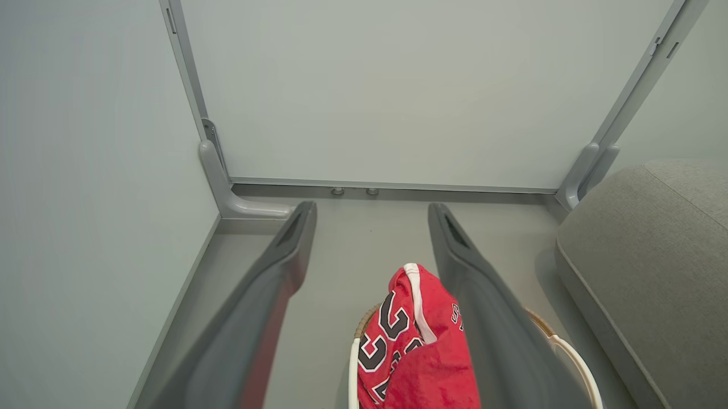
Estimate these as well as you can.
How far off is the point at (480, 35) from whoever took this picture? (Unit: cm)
54.0 cm.

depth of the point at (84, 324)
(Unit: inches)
10.7 in.

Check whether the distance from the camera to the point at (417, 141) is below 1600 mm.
Yes.

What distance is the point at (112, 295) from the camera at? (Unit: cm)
31.0 cm.

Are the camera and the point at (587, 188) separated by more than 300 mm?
Yes.

